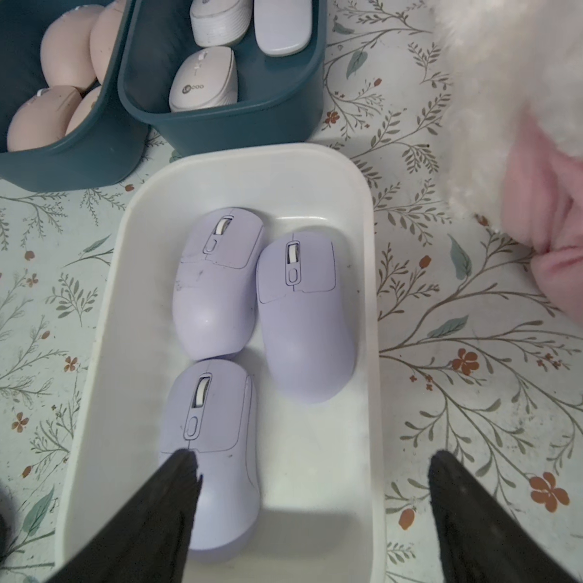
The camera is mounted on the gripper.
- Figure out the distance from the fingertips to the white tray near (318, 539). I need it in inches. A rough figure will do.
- Distance is 5 inches.
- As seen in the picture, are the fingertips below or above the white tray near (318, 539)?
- The fingertips appear above the white tray near (318, 539) in the picture.
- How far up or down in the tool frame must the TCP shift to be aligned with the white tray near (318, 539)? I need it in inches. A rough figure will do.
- Shift 5 inches down.
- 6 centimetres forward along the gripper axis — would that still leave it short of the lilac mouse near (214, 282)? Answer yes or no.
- yes
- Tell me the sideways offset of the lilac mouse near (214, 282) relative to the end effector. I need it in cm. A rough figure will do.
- 7 centimetres left, roughly.
